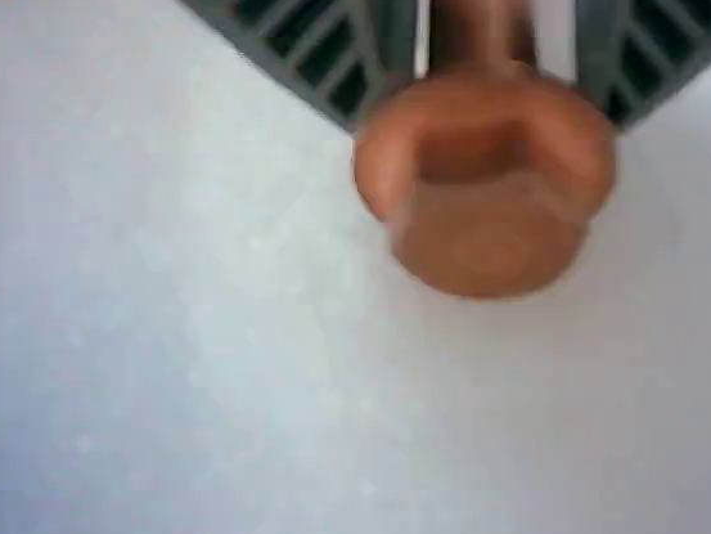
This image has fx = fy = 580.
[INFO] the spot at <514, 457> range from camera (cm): 16.9
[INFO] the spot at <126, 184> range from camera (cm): 13.3
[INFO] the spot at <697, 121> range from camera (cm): 11.7
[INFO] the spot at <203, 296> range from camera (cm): 14.6
